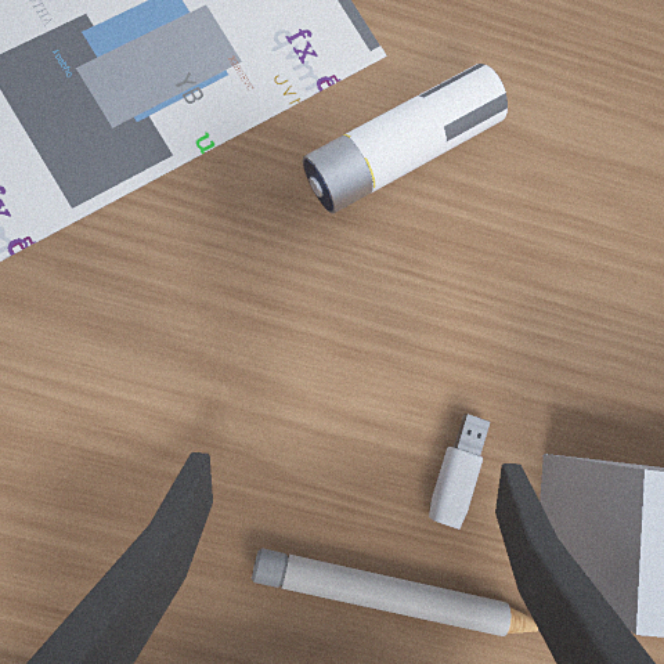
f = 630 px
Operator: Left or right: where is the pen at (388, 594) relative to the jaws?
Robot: right
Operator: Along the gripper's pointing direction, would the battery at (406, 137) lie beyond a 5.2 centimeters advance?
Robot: Yep
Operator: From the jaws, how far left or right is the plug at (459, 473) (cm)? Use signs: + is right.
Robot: 3.3
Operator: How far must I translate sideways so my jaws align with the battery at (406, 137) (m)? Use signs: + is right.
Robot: 0.015
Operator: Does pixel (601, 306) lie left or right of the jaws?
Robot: right
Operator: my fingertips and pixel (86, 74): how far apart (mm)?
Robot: 165
